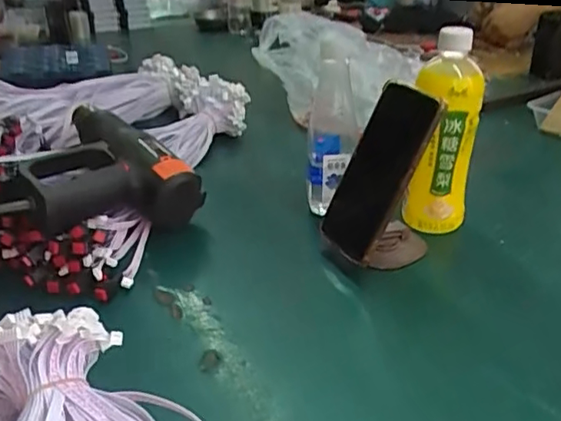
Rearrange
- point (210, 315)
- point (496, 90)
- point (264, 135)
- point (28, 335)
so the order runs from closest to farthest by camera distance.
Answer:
point (28, 335)
point (210, 315)
point (264, 135)
point (496, 90)

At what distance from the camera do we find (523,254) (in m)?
0.561

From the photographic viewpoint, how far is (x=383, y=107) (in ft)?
1.712

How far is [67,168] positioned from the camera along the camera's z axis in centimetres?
60.3

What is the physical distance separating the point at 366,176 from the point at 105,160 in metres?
0.274

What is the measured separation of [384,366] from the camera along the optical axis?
494mm

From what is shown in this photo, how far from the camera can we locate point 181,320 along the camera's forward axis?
48.5 centimetres

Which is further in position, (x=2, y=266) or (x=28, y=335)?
(x=2, y=266)

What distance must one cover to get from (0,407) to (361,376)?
0.285 m

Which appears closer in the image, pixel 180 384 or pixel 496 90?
pixel 180 384

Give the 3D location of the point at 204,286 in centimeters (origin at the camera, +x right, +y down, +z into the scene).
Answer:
(-7.5, 7.5, 55.3)

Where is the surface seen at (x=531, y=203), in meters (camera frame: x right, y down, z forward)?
(0.286, -0.007, 0.645)

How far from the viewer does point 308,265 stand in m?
0.578

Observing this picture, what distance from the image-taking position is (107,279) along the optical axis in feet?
1.724

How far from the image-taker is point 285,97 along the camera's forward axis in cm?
86.9

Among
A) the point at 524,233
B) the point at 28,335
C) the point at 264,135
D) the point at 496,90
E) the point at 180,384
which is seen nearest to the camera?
the point at 28,335

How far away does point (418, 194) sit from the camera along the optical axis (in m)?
0.575

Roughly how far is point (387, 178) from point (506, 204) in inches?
6.80

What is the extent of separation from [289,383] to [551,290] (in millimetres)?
250

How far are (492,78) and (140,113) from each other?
668 millimetres

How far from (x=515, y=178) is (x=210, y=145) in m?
0.400

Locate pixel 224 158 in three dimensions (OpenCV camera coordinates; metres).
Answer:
(-0.082, -0.075, 0.818)
